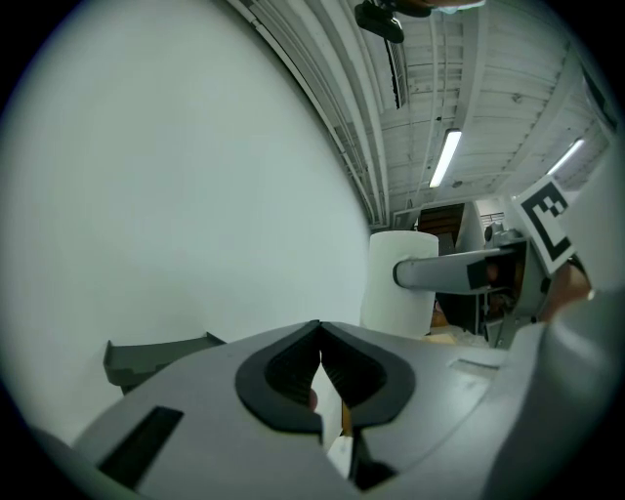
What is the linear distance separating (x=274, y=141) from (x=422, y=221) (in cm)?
463.2

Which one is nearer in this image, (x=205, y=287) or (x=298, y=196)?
(x=205, y=287)

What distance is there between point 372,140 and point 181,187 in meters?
2.319

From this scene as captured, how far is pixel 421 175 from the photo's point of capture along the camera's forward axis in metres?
2.126

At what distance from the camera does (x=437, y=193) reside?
9.351 feet

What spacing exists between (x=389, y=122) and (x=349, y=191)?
109.5 cm

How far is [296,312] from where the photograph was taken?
530 mm

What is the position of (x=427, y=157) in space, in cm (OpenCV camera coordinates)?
(166.7, -134.9, 164.0)

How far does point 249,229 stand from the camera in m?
0.392

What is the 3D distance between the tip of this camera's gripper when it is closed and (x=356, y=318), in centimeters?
151.4

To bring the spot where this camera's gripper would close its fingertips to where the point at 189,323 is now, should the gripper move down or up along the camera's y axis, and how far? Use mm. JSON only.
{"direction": "down", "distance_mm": 89}

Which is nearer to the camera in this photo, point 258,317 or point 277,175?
point 258,317

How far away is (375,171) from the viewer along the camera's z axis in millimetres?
2193

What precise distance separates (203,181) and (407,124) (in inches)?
94.88

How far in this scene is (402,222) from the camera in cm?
414.6

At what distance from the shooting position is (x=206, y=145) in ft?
0.902

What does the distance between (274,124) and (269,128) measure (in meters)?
0.077

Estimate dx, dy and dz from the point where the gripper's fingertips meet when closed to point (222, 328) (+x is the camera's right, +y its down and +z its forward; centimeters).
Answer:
(-21.0, 12.2, 16.2)

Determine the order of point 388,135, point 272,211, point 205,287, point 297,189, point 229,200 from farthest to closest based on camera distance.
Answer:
point 388,135 > point 297,189 > point 272,211 > point 229,200 > point 205,287

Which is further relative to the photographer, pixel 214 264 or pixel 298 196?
pixel 298 196

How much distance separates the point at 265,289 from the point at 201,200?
0.287 metres

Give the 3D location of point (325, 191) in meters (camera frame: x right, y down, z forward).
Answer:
(0.087, -0.417, 1.025)

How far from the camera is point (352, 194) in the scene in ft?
6.764

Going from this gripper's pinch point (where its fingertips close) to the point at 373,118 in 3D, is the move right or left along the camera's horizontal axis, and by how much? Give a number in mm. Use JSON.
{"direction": "right", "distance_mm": 560}

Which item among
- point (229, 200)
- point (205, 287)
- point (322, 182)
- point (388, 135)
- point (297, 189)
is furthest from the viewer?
point (388, 135)

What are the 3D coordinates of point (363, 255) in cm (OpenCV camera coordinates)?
(78.9, 9.5, 225.3)

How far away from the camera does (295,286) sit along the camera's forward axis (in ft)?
1.811
